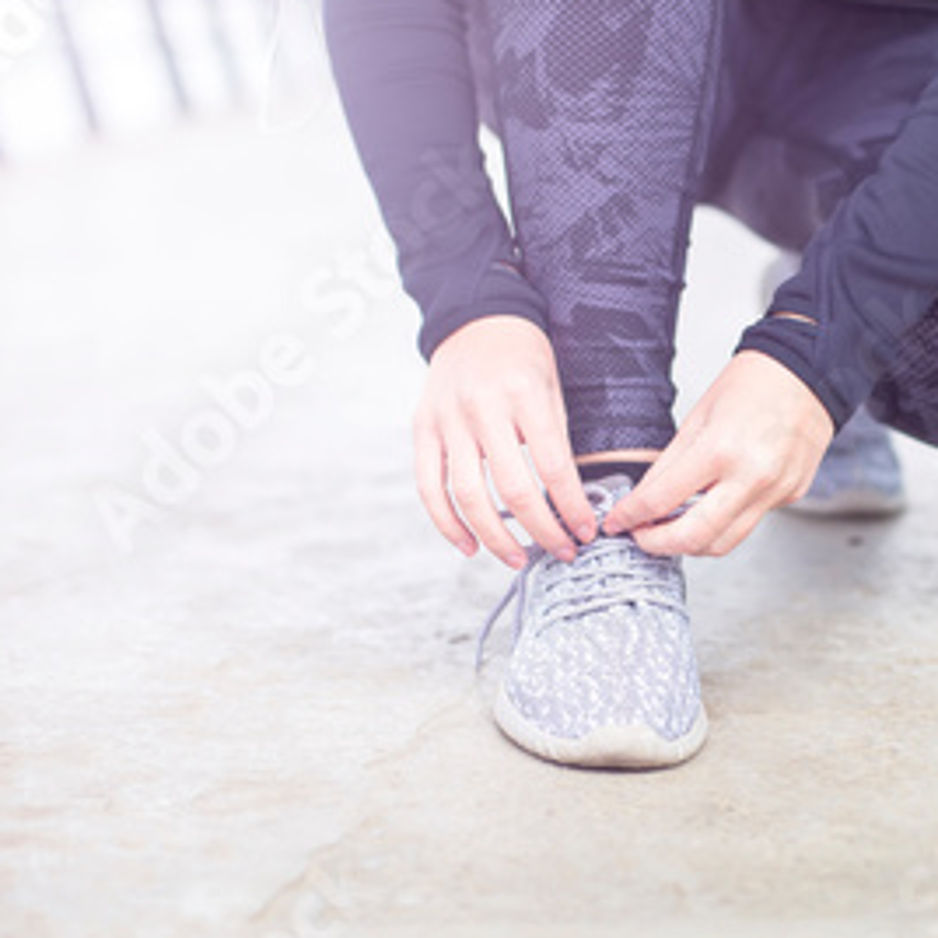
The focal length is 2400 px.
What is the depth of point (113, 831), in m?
1.027
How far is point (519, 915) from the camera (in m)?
0.968
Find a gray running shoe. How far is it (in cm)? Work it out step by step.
Pixel: (600, 656)
Edges: (589, 484), (610, 768)
Size in pixels = √((610 - 589)² + (768 - 484)²) = 285 px
True size ≈ 13.0 cm
Depth = focal length × true size / size in pixels = 2400 × 13.0 / 285 = 109.5 cm
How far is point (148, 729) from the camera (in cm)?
112.4
